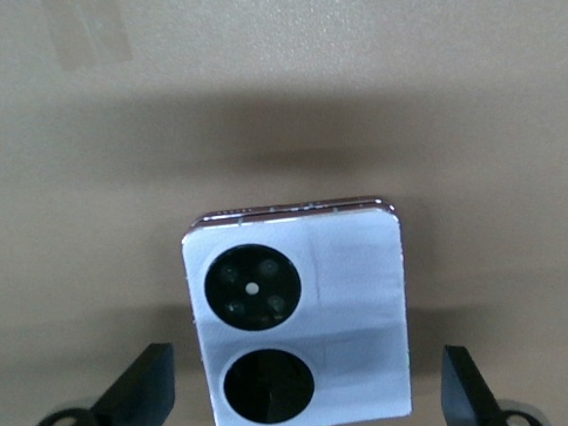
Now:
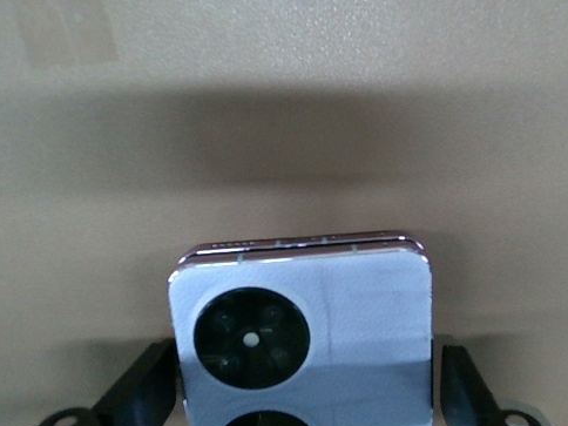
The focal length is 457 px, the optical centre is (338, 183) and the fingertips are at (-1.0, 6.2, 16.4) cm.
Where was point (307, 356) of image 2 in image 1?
[299, 301]
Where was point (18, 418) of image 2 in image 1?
[58, 374]
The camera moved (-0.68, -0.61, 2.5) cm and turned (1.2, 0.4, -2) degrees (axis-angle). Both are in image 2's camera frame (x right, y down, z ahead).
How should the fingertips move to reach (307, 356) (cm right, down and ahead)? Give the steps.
Match in image 1: (299, 301)
Lens distortion: small
With the camera's turn undone = (299, 301) rotated by (-1.2, -0.4, 2) degrees = (291, 310)
Shift in y = 310 - 356 = -46 px
Pixels from centre = 310 - 183 = 127 px
Depth = (focal length × move down - pixels from centre × move ahead) / shift = (457 × (-0.61) - 127 × 2.5) / (-46) = (-278.77 - 317.5) / (-46) = -596.27 / (-46) = 13.0 cm
Right of the camera = (x - centre x) × depth / focal length = (307 - 338) × 13.0 / 457 = -0.9 cm
Down from the camera = (y - centre y) × depth / focal length = (356 - 183) × 13.0 / 457 = 4.9 cm
From the fingertips = (right, down, depth) - fingertips = (-0.9, 4.9, 13.0) - (-1.0, 6.2, 16.4) = (0.1, -1.3, -3.4) cm
Would closing now pinch that exact spot? maybe
